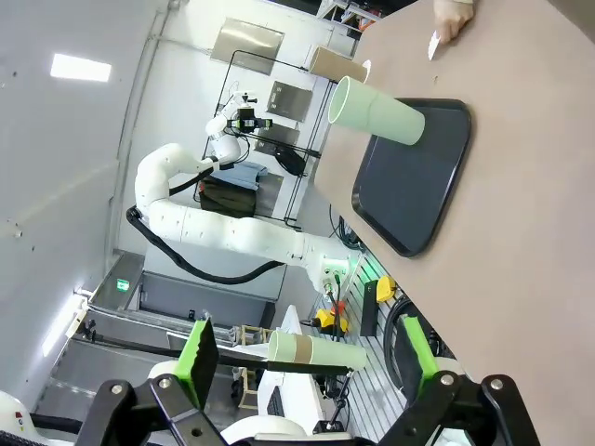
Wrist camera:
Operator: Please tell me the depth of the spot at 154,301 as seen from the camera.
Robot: 473cm
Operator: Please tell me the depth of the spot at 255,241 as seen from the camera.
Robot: 95cm
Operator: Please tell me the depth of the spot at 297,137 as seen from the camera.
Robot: 419cm
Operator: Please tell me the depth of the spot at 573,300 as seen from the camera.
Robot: 23cm
